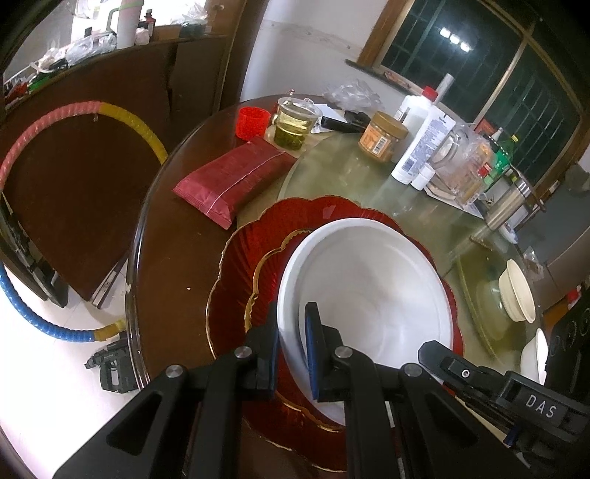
Tell me which of the surface at (179, 377) and the surface at (185, 121) sits nearer to the lens. Format: JSON
Answer:
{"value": "surface at (179, 377)"}
Tell me which of the surface at (137, 371) and the surface at (295, 268) sits nearer to the lens. Format: JSON
Answer:
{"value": "surface at (295, 268)"}
Tell me which of the surface at (415, 302) and the surface at (231, 371) sits nearer to the lens. Format: JSON
Answer:
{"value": "surface at (231, 371)"}
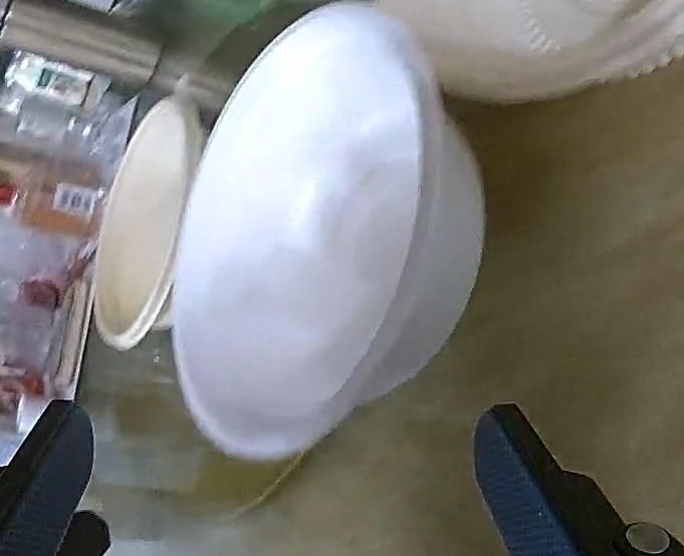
Tell me which of the surface at (338, 543) and the surface at (62, 233) sits nearer to the lens. Format: JSON
Answer:
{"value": "surface at (338, 543)"}
Tell me which of the surface at (546, 498) and the surface at (91, 316) sits nearer to the lens. Format: JSON
Answer:
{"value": "surface at (546, 498)"}
Tell me which of the surface at (603, 548) and the surface at (350, 218) sits nearer to the lens. Format: JSON
Answer:
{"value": "surface at (603, 548)"}
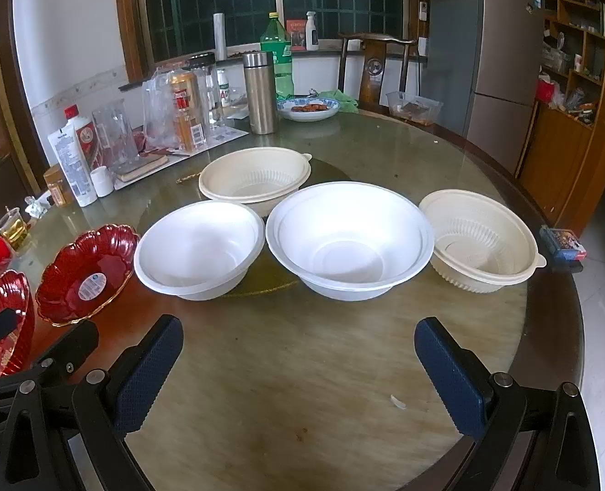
Tell me which of the surface at (288, 393) and the surface at (340, 303) sits nearer to the lens. Format: JSON
Answer:
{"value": "surface at (288, 393)"}
Tell me which of the surface at (95, 68) and the surface at (354, 238) sits nearer to the lens. Format: JSON
Answer:
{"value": "surface at (354, 238)"}
Tell me which of the surface at (118, 51) and the surface at (180, 470) sits nearer to the lens. Format: JSON
Answer:
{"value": "surface at (180, 470)"}
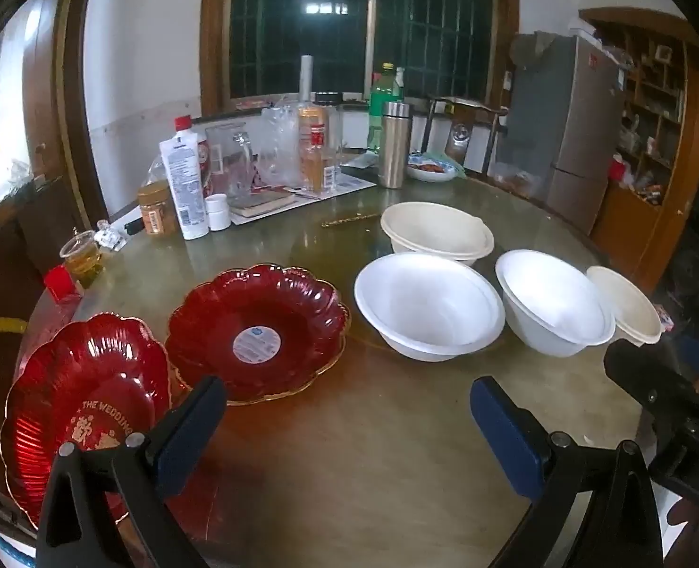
Tell me which of the surface at (565, 189) and the surface at (466, 520) sits nearer to the lens. Format: JSON
Answer:
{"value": "surface at (466, 520)"}
Tell me which of the surface at (141, 337) and the surface at (350, 393) sits nearer to the lens. Format: JSON
Answer:
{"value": "surface at (141, 337)"}
Tell me which of the surface at (233, 105) and the surface at (331, 335) sits nearer to the lens. Format: JSON
Answer:
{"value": "surface at (331, 335)"}
